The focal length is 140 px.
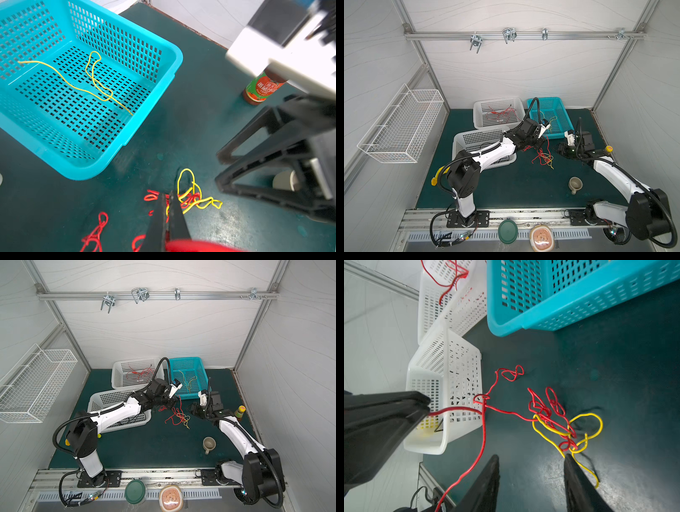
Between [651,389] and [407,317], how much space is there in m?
0.896

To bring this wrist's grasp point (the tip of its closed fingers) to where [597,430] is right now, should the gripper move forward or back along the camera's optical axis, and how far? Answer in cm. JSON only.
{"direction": "forward", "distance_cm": 8.3}

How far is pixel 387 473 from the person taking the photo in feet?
2.181

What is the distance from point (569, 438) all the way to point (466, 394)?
0.232 meters

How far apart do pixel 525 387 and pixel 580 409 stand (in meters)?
0.111

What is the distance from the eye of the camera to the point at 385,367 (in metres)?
0.658

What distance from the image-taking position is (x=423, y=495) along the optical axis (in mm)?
634

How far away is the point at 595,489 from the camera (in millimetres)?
60

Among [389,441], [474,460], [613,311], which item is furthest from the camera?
[474,460]

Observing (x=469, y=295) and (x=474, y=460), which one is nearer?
(x=469, y=295)

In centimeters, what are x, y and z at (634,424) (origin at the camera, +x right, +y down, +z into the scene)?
(14.2, 4.2, 14.8)

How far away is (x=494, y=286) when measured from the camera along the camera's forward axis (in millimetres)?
194

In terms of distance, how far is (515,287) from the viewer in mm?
212

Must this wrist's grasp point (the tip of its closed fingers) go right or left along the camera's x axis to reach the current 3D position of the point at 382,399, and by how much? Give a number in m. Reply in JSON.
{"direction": "left", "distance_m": 0.092}

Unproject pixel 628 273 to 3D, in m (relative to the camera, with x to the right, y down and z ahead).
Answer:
(0.075, -0.068, 0.080)

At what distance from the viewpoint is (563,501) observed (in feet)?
0.682

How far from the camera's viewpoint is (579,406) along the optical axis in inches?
7.74

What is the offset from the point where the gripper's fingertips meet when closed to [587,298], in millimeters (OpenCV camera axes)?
(47, -111, 6)

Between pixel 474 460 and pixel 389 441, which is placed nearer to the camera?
pixel 389 441

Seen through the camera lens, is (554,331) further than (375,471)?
Yes

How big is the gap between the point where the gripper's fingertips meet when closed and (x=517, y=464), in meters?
0.210

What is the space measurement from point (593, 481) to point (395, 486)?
2.693 ft

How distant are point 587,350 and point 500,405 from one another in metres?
0.209

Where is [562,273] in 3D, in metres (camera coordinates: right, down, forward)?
(0.086, -0.182, 0.228)

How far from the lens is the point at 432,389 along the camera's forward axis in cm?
57.6

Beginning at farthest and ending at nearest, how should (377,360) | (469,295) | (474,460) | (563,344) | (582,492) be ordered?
(377,360) > (474,460) > (469,295) > (563,344) > (582,492)

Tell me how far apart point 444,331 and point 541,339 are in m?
0.198
